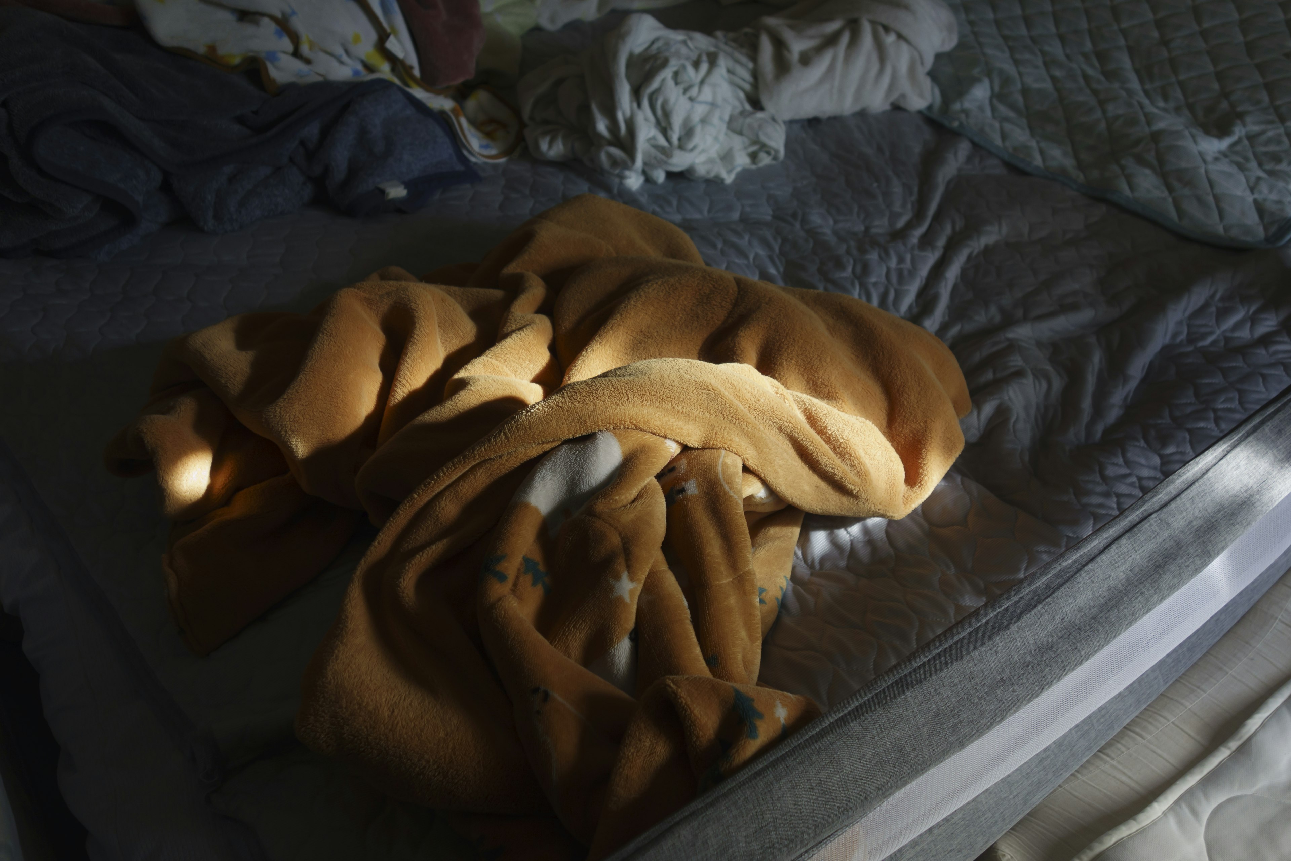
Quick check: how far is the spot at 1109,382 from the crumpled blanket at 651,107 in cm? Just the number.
71
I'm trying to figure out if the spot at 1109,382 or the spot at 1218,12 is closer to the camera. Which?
spot at 1109,382
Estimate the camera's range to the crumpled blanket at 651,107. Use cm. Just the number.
142
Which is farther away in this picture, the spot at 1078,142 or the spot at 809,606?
spot at 1078,142
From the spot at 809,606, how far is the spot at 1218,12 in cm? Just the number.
119
